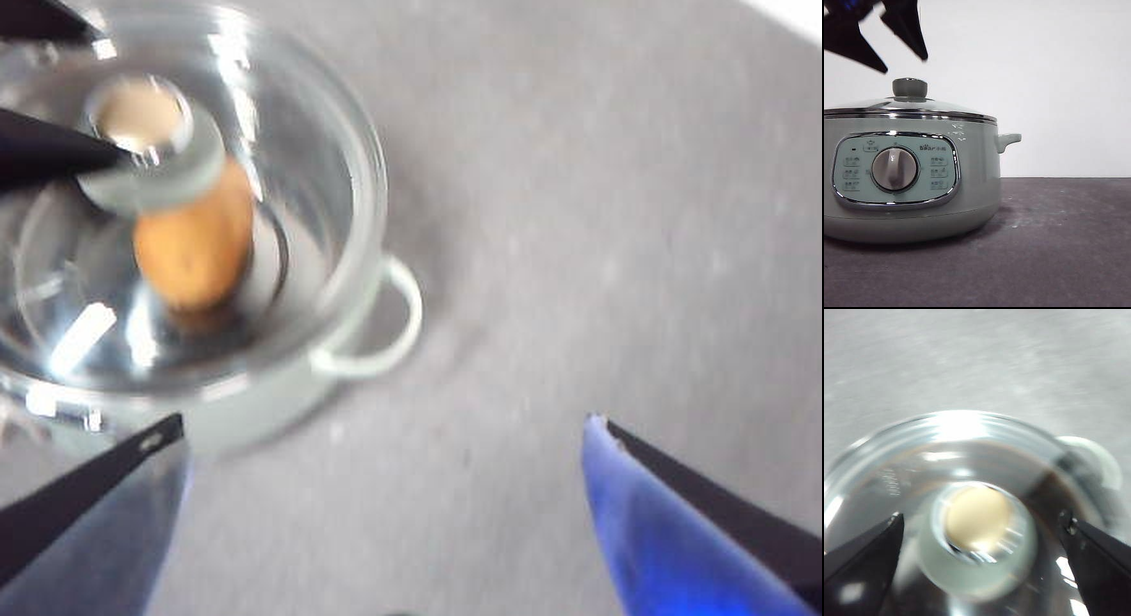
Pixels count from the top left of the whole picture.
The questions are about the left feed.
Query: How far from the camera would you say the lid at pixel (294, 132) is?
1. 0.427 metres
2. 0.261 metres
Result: 1
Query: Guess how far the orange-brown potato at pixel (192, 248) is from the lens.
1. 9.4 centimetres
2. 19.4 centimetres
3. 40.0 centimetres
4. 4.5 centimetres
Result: 3
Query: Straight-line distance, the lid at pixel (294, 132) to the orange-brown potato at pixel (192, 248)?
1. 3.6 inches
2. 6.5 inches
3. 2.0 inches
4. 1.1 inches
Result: 1
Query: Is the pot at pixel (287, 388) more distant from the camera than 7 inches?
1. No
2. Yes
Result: 2
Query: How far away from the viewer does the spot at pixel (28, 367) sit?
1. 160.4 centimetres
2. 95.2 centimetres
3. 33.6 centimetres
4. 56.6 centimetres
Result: 3
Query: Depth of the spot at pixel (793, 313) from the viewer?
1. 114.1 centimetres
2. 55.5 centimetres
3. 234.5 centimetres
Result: 2
